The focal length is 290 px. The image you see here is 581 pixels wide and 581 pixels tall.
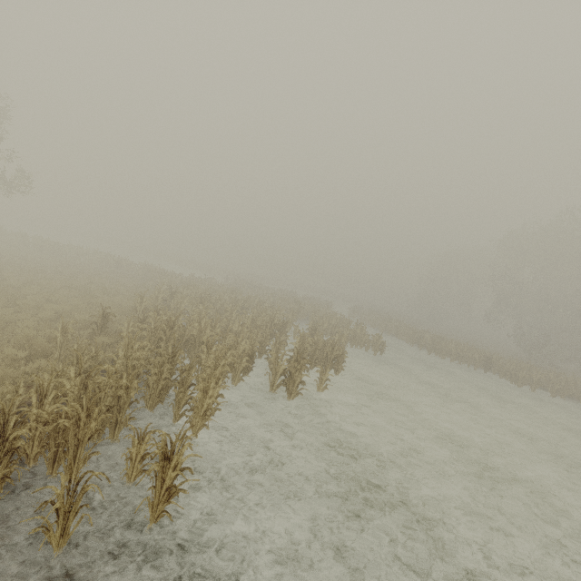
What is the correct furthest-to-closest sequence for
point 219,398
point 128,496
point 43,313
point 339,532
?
point 43,313, point 219,398, point 339,532, point 128,496

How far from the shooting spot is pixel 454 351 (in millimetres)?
26250

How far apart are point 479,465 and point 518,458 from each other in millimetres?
2564

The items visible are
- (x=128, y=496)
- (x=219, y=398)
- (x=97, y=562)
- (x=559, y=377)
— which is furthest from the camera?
(x=559, y=377)

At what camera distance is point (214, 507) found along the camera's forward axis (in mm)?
5727

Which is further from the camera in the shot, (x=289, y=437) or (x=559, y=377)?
(x=559, y=377)

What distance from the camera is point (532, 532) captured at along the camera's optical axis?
291 inches

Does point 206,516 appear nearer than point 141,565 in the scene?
No

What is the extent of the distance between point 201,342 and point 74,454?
6.63 m

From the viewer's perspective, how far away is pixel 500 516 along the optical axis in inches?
302

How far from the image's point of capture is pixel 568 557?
22.4 ft

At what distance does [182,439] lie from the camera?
506 centimetres

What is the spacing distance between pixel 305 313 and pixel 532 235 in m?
33.2

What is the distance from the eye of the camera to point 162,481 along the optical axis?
15.9 ft

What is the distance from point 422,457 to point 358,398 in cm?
373

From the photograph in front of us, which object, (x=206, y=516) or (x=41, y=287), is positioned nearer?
(x=206, y=516)

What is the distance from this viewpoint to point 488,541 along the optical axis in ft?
22.1

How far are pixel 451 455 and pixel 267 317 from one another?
11.6m

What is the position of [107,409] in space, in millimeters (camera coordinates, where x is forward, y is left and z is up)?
(6492, 4088, -2668)
